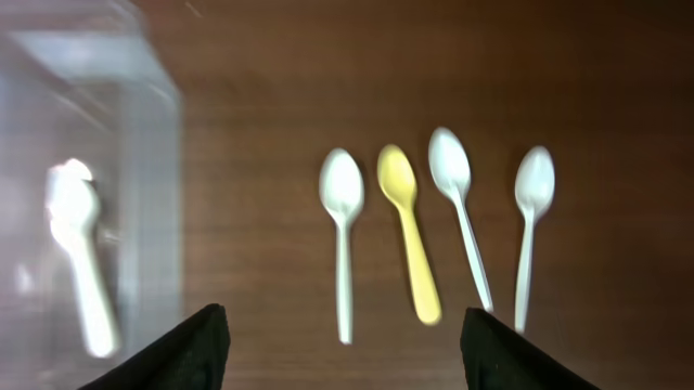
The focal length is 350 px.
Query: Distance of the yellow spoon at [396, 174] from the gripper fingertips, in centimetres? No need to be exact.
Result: about 24 cm
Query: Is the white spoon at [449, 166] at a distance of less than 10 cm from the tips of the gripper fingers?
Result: no
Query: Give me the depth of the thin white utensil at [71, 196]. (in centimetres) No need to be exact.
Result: about 30 cm
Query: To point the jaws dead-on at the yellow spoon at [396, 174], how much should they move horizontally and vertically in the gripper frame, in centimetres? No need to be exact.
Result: right by 5 cm, down by 5 cm
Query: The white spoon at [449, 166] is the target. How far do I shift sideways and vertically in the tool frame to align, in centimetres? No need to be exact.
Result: right by 10 cm, down by 4 cm
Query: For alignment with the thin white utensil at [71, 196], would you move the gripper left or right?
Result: left
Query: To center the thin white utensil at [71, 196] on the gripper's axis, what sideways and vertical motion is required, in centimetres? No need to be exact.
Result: left by 23 cm, down by 5 cm
